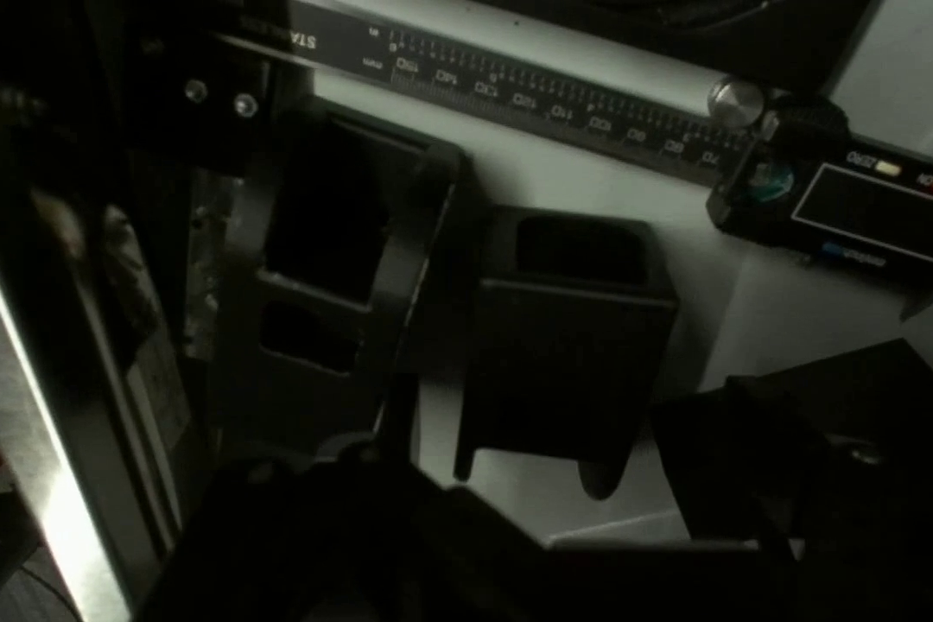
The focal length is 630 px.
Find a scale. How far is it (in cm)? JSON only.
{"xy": [323, 35], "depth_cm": 15.5}
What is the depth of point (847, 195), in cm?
15.5
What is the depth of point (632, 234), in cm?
16.5
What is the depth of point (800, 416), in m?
0.136
